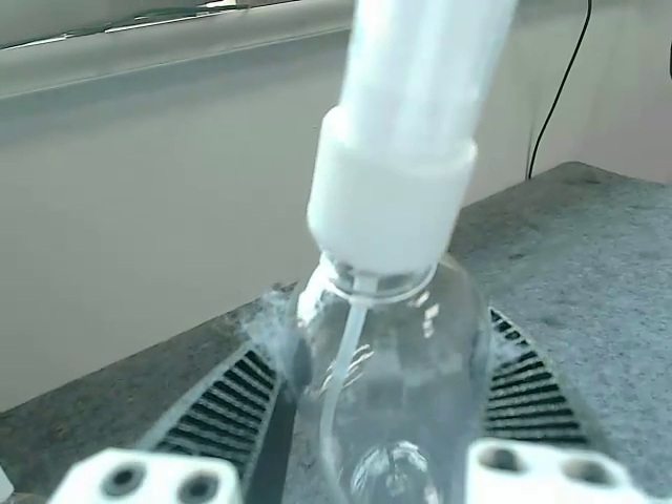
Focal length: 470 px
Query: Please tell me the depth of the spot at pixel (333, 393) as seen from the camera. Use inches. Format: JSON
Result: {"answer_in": 3.9}
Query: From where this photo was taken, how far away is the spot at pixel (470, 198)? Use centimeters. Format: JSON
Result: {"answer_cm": 64.5}
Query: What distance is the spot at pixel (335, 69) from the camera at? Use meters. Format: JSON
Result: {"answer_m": 0.472}
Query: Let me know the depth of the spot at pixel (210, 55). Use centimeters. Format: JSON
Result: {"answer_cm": 40.0}
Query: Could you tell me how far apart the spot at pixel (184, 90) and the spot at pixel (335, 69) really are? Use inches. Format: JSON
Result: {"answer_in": 6.0}
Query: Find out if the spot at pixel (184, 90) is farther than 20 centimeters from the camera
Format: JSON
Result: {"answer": true}
